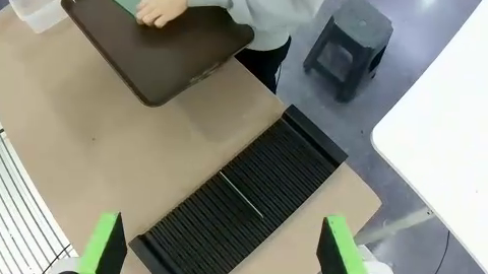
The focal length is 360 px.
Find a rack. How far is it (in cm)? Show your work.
Location: (196, 249)
Edge pixels: (215, 175), (267, 236)
Apparent size = √((267 - 215)² + (236 - 175)²) = 80 px
Actual size ≈ 17.5 cm
Distance = focal length · actual size / apparent size = 360 · 17.5 / 80 = 78.8 cm
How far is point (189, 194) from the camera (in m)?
0.789
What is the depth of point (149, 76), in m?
0.733
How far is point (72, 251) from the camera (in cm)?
85.2
